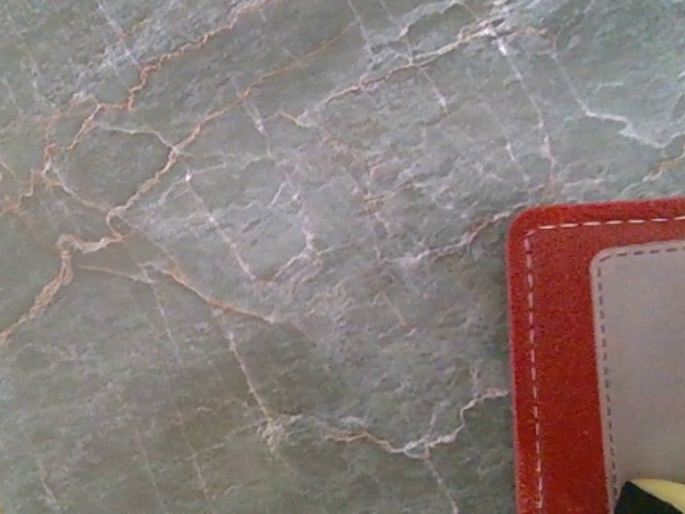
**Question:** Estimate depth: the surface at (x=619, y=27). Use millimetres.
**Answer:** Approx. 100mm.

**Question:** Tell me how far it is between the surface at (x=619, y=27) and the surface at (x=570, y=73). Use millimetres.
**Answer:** Approx. 10mm.

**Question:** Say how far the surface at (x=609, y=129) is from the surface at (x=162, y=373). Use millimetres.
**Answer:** Approx. 87mm.

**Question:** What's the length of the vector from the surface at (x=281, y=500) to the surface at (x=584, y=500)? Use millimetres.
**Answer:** Approx. 51mm.

